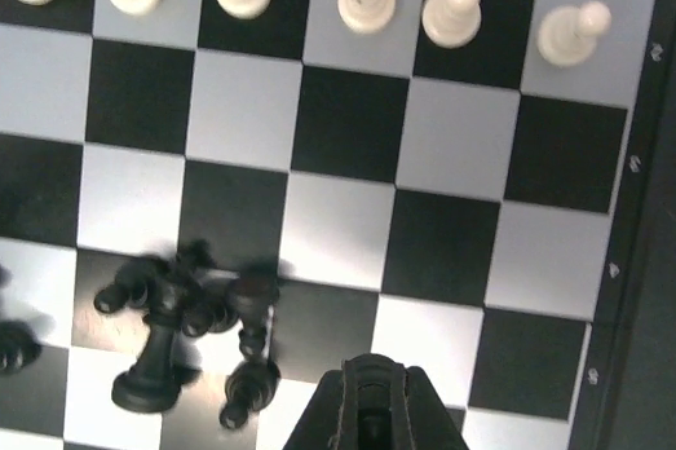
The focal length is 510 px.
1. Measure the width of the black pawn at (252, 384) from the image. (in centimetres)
1.3 centimeters
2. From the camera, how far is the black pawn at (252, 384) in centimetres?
14.9 centimeters
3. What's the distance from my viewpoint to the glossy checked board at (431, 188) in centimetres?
14.8 centimeters
